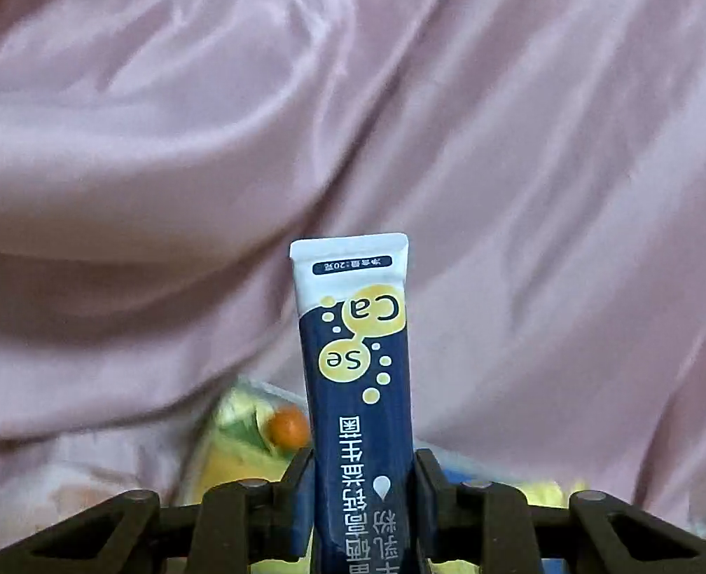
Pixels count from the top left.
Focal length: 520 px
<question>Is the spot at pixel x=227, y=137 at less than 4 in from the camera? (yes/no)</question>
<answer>No</answer>
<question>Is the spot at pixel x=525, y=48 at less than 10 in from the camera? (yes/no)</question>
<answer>No</answer>
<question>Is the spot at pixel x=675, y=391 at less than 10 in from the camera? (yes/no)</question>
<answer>No</answer>
